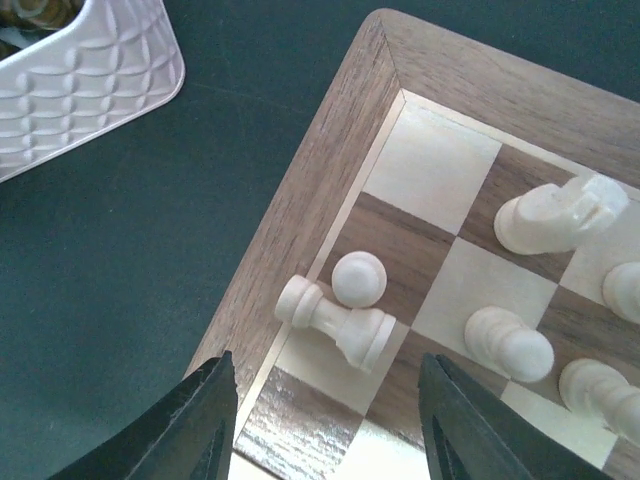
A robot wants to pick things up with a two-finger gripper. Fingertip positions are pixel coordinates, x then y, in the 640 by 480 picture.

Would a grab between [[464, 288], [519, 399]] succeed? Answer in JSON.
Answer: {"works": true}

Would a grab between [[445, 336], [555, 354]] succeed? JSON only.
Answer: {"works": true}

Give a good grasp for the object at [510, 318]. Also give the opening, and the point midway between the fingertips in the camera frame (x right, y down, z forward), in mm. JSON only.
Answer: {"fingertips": [[437, 332], [565, 347]], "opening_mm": 32, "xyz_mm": [49, 26, 103]}

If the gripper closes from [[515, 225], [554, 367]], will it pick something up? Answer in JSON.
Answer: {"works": false, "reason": "finger_hits_object"}

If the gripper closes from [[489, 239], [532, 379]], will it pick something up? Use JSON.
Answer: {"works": false, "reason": "finger_hits_object"}

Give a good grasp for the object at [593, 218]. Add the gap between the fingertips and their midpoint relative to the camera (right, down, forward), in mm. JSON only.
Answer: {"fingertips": [[512, 155], [551, 294]], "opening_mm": 37, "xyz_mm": [56, -4, 101]}

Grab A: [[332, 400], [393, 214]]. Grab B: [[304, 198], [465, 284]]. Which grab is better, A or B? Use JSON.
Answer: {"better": "A", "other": "slips"}

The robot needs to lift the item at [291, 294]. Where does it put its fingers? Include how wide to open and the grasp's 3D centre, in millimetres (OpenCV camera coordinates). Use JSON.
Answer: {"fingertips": [[280, 236], [420, 371]], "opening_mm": 56, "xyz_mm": [9, 18, 114]}

